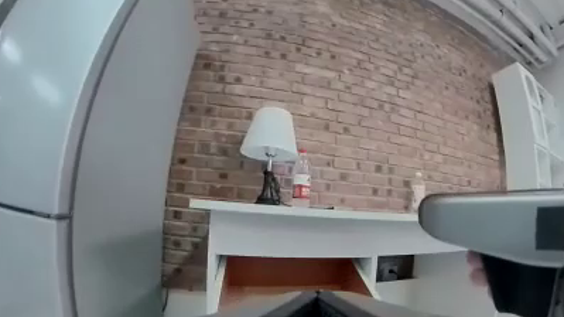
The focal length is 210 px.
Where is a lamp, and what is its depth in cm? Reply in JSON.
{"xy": [270, 143], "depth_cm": 68.7}
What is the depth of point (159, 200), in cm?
67.9
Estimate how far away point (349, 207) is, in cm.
98.8
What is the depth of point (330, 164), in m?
0.980
